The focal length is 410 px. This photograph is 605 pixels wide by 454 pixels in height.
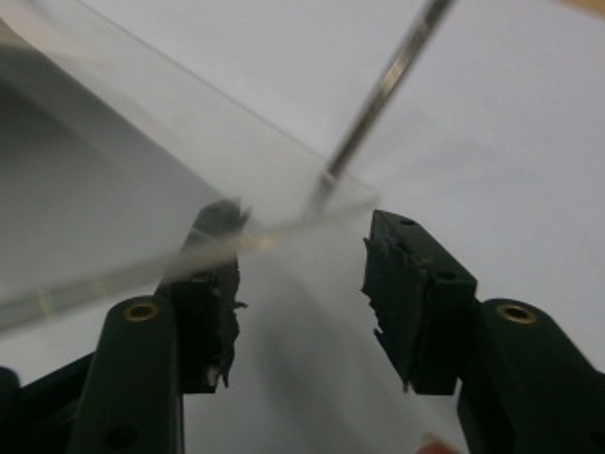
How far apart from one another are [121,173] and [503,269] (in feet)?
0.45

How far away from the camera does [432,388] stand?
79 mm

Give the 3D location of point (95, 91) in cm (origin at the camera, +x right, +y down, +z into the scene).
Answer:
(-9.2, -6.0, 17.3)

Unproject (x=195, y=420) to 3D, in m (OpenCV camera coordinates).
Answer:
(-0.028, 0.051, 0.105)

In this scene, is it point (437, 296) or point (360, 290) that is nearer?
point (437, 296)

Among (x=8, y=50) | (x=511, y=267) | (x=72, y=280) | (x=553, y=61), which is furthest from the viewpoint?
(x=553, y=61)

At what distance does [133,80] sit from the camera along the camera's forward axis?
0.18m

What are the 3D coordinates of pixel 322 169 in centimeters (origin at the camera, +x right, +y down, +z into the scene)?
(0.7, -2.2, 16.0)

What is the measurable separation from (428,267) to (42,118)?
0.16 metres

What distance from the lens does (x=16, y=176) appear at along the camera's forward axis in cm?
13.1

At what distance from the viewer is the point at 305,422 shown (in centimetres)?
10.9

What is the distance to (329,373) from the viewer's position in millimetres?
116

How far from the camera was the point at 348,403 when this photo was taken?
0.370 ft

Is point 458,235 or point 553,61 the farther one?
point 553,61

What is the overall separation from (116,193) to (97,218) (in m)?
0.02

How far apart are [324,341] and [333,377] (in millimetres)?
10

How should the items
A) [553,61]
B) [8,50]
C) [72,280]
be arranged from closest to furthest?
1. [72,280]
2. [8,50]
3. [553,61]

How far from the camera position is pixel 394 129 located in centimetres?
17.6

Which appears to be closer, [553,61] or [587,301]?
[587,301]

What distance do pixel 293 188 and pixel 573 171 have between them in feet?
0.36

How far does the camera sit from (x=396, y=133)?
174mm

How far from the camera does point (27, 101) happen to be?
16.2 centimetres

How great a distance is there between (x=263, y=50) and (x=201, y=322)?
16.5 cm
